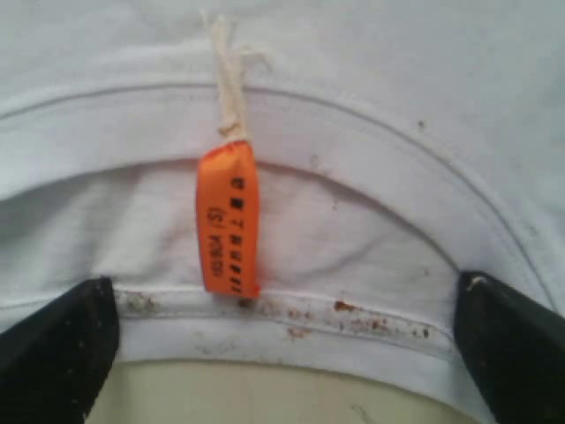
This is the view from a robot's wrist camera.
* **in-hand camera vertical offset from the gripper's centerline to the orange tag at (230, 222):** Up: 0.03 metres
* **left or right from the jaws to the orange tag at (230, 222):** Left
